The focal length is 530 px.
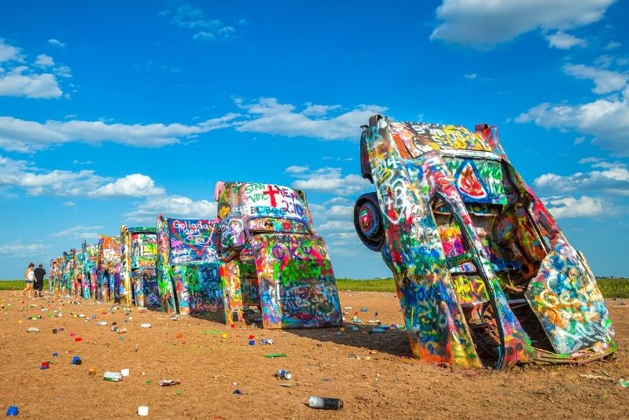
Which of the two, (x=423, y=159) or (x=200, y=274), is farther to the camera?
(x=200, y=274)

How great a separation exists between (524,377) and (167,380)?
14.0ft

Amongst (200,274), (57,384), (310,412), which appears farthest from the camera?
(200,274)

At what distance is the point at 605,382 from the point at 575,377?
1.02ft

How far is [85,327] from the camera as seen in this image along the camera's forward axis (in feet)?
41.5

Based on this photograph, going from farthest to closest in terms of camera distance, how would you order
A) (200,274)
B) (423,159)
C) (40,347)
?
1. (200,274)
2. (40,347)
3. (423,159)

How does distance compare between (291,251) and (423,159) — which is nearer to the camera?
(423,159)

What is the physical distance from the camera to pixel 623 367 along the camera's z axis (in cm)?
667

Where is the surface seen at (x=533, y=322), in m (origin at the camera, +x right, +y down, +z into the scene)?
(3.25, 1.66, 7.89)

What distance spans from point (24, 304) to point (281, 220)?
48.7 feet

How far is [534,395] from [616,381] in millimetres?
1267

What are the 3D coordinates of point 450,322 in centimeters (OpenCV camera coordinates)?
(174, 144, 681)

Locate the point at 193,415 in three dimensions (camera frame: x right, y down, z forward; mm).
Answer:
(-1159, 1974, 5105)

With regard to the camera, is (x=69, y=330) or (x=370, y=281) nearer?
(x=69, y=330)

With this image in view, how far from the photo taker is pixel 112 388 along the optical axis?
6207 millimetres

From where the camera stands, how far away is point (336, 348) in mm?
8742

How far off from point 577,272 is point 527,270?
1135 millimetres

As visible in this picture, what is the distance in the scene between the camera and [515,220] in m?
8.48

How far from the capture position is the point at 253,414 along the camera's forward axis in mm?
5094

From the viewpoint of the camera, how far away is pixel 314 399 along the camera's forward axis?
5.32 meters

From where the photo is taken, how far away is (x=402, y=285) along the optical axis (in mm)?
7582

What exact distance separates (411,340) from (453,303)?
0.99m

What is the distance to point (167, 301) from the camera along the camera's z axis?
1681cm
